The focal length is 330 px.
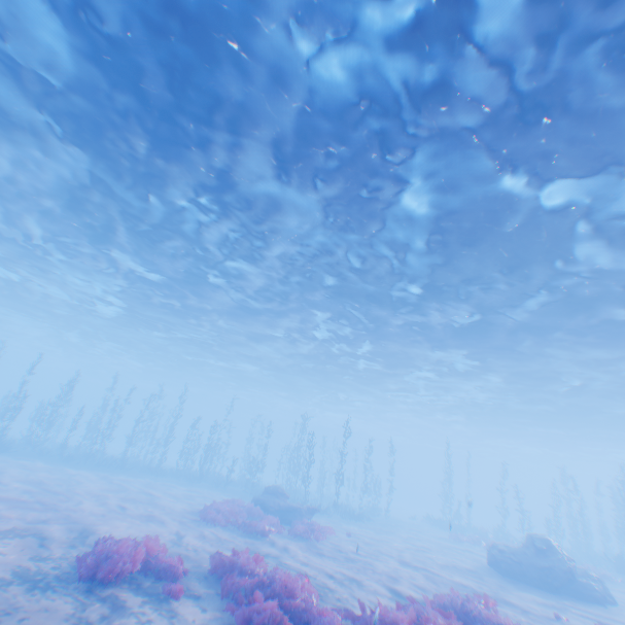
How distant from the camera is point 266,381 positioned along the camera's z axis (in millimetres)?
46855

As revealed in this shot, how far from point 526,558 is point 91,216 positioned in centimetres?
2866

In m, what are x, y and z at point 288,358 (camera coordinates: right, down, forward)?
(-2.47, 4.82, 34.41)

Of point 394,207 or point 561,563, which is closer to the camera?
point 394,207

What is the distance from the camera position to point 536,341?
20.7m

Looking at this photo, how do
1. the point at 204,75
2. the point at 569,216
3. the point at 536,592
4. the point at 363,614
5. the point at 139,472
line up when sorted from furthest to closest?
the point at 139,472 → the point at 536,592 → the point at 569,216 → the point at 204,75 → the point at 363,614

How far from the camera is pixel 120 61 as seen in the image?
9.52 meters

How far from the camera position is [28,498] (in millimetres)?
13350

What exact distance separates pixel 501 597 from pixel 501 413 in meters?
29.7

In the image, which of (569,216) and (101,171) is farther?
(101,171)

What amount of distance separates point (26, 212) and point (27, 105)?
8.69m

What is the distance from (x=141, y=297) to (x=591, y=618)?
30537mm

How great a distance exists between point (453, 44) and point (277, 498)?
22.9 m

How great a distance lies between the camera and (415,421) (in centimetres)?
5401

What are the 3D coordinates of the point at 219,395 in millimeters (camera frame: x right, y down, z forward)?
(-19189, 17250, 68478)

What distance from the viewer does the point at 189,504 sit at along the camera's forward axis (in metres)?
19.3

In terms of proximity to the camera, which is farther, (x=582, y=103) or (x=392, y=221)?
(x=392, y=221)

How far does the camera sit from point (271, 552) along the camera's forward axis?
12804 millimetres

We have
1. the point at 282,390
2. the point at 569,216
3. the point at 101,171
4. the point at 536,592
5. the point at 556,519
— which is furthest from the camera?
the point at 282,390

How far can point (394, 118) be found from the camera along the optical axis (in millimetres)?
9610

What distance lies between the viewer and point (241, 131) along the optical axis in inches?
430

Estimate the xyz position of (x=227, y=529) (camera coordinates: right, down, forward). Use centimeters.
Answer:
(-384, 976, 1495)

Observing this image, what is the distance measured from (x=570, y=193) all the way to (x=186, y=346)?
3587 cm
